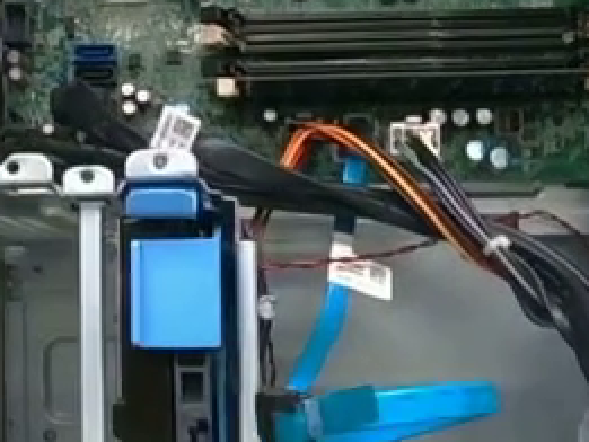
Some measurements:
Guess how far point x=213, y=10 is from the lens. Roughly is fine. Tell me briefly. Close to 343 millimetres.
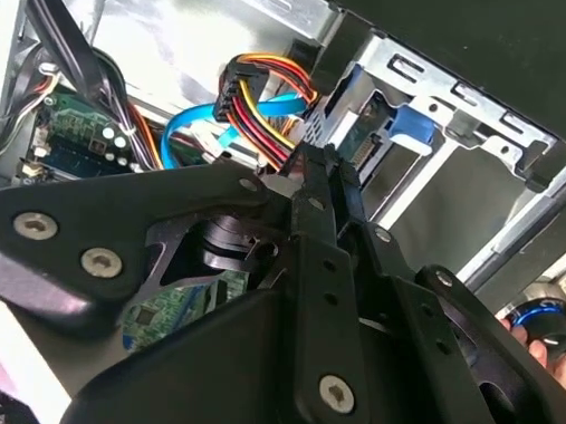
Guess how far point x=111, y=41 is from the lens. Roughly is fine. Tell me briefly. Close to 297 millimetres.
